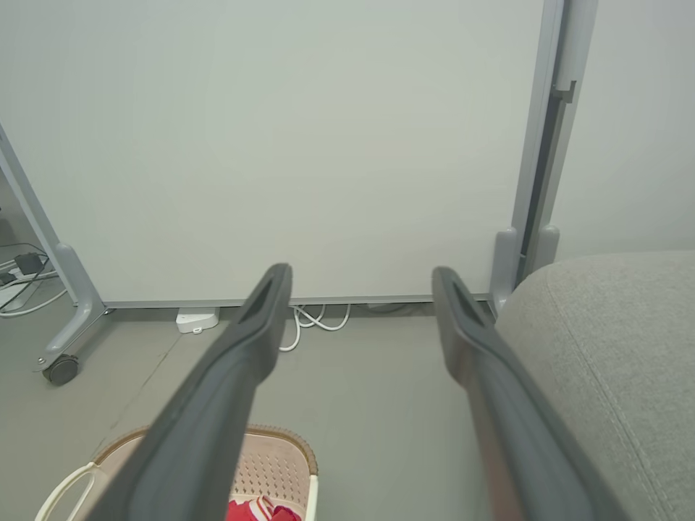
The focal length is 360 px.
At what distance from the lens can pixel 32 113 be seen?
2.096ft

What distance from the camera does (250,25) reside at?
537 mm

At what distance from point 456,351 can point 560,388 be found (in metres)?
0.276

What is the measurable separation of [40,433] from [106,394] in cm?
11.8

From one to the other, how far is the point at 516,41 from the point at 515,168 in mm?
202

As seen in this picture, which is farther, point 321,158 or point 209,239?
point 209,239

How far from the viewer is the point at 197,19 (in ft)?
1.765

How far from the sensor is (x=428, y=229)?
0.694 m

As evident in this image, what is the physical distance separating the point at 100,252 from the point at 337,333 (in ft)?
1.814

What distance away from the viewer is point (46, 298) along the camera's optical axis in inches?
41.36

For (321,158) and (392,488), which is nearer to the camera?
(392,488)

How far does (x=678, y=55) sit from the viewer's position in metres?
0.487

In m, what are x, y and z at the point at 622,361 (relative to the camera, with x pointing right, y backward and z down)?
(0.218, -0.264, 0.080)

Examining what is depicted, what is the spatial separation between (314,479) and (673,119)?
0.763 meters

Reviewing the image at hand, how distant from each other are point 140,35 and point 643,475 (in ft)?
2.603

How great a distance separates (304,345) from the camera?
798 mm

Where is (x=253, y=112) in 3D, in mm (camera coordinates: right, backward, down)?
(-162, -606, -253)

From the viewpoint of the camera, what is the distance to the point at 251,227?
2.384 feet

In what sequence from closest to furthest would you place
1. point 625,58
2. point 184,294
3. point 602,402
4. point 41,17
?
point 602,402
point 625,58
point 41,17
point 184,294

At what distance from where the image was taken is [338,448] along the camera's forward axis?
0.591 metres

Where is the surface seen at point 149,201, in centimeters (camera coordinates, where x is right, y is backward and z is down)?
(-39.5, -71.5, -11.8)

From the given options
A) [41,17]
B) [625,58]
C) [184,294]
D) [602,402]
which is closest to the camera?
[602,402]

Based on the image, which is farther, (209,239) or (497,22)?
(209,239)
